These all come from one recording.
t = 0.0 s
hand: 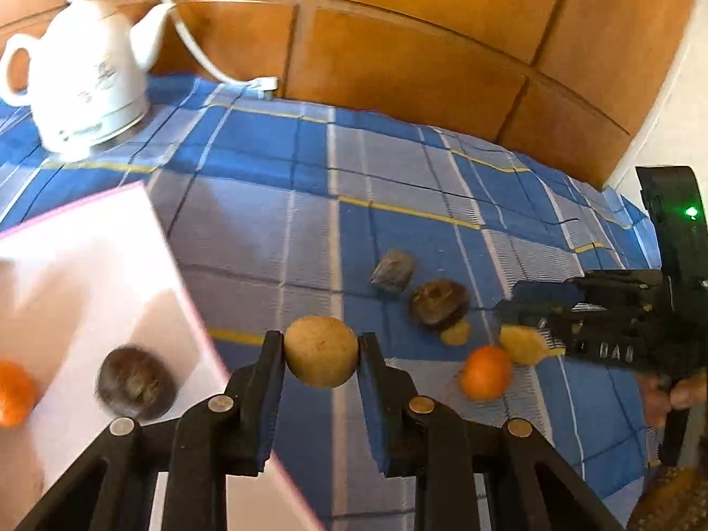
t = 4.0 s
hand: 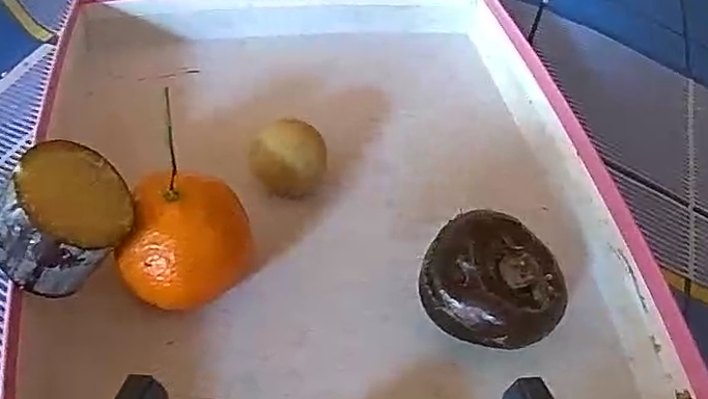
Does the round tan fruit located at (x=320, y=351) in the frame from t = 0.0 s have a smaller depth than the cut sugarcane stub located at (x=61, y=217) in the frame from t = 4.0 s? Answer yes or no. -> yes
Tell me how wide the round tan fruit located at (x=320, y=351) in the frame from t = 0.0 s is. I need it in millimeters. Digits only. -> 24
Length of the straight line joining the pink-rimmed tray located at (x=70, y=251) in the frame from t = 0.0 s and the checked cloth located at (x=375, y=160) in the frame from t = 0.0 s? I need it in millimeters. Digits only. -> 333
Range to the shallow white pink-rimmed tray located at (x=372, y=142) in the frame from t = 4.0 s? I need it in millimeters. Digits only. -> 244
